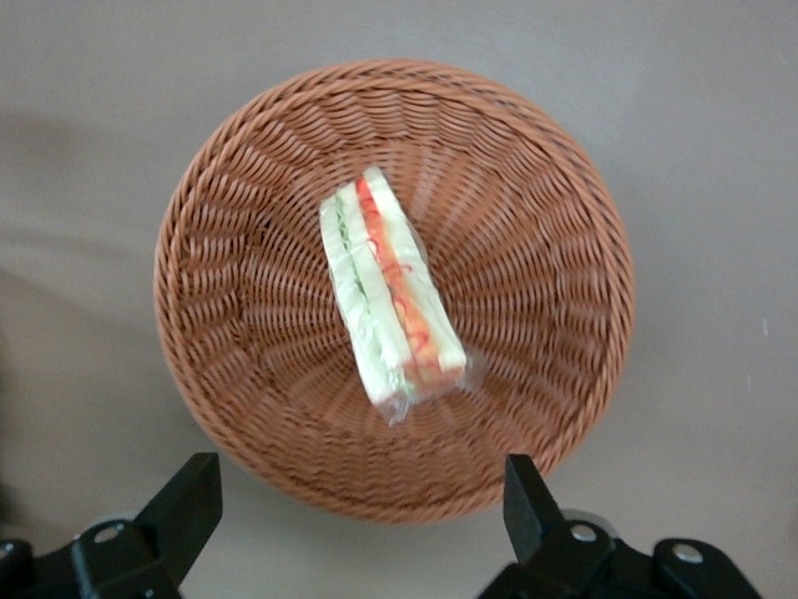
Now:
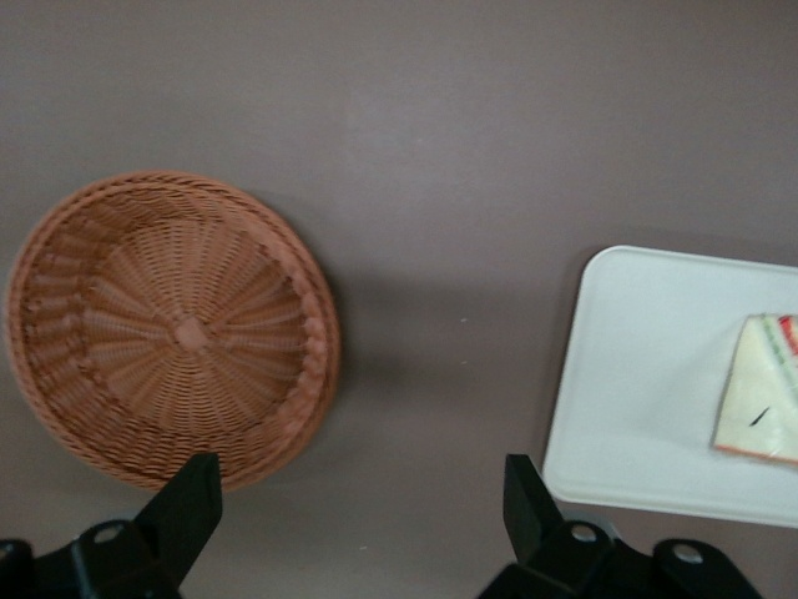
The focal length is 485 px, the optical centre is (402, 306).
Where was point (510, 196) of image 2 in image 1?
out of view
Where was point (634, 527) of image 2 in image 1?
out of view
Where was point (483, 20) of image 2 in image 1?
out of view
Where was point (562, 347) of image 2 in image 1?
out of view
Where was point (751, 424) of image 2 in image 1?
out of view
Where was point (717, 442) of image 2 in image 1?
out of view
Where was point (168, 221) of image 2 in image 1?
[387, 143]
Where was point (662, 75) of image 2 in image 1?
out of view
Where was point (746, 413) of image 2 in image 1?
out of view
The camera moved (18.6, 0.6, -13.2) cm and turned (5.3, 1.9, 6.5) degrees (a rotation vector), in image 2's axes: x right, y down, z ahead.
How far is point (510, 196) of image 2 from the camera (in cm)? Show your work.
Match in image 1: out of view, so can't triangulate
Depth ≈ 44.7 cm
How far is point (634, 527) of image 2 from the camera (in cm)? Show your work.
Match in image 1: out of view, so can't triangulate
Depth ≈ 51.5 cm
